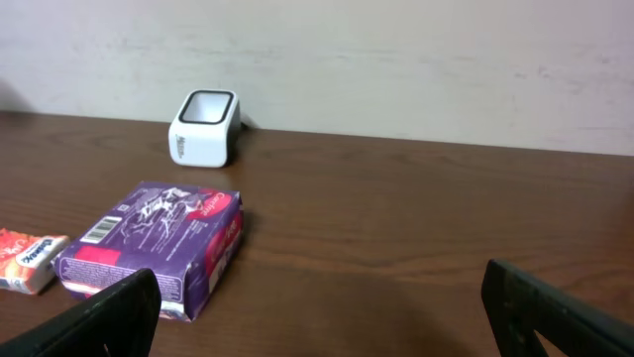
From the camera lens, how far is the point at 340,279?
30.9 cm

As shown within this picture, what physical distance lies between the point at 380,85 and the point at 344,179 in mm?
198

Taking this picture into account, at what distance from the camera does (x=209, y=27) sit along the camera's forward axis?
1.775 feet

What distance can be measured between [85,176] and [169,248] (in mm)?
294

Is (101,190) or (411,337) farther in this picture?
(101,190)

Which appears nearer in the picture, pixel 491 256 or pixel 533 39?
pixel 491 256

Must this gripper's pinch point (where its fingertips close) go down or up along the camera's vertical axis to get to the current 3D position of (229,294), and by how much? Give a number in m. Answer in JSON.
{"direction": "down", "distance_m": 0.071}

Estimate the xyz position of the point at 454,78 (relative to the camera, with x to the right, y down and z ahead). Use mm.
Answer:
(235, -165, 536)

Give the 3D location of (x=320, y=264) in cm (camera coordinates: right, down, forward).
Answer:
(0.6, 8.8, 32.5)

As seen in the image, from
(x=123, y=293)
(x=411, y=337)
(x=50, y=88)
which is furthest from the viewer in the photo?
(x=50, y=88)

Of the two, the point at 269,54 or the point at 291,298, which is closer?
the point at 291,298

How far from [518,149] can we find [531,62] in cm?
15.0

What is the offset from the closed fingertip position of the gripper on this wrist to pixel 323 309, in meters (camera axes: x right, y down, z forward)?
(0.008, 0.081, 0.185)

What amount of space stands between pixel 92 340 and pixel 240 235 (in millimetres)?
274

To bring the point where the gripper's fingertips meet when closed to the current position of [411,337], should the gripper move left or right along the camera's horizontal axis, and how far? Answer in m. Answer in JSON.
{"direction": "right", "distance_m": 0.079}

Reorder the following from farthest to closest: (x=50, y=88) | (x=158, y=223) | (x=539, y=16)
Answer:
(x=50, y=88)
(x=539, y=16)
(x=158, y=223)

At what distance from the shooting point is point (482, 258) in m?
0.339

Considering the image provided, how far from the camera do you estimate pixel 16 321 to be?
0.261 meters

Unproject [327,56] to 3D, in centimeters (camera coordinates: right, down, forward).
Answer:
(2.2, -20.4, 54.2)

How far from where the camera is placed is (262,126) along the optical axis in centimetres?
62.1

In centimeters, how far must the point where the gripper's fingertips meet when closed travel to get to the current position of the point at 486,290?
5.1

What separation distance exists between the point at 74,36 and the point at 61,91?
12.4 centimetres

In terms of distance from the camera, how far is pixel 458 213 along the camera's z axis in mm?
405

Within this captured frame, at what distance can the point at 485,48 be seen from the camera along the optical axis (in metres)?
0.506

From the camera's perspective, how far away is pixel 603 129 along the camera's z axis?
54.8 centimetres

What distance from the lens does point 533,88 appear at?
1.733 ft

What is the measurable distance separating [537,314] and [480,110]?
0.560m
